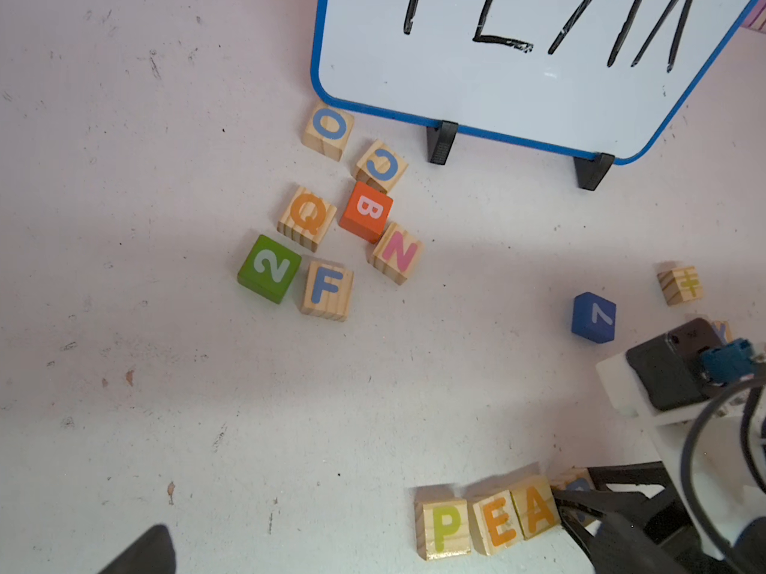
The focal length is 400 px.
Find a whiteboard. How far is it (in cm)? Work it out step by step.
Pixel: (487, 48)
Endpoints: (311, 65), (708, 65)
Size in the image = 708 - 311 = 397 px
Actual size ~ 30.4 cm
Depth = focal length * actual size / size in the image = 400 * 30.4 / 397 = 30.6 cm
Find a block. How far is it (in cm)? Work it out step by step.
Pixel: (272, 263)
Endpoints: (256, 292), (282, 245)
Size in the image = sqrt((282 - 256)**2 + (292 - 245)**2) = 54 px
Actual size ~ 3.2 cm
Depth = focal length * actual size / size in the image = 400 * 3.2 / 54 = 23.7 cm
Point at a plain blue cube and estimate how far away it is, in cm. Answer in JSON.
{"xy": [595, 313], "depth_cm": 31.9}
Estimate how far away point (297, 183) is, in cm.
28.7
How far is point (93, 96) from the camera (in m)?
0.259
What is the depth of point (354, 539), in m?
0.241
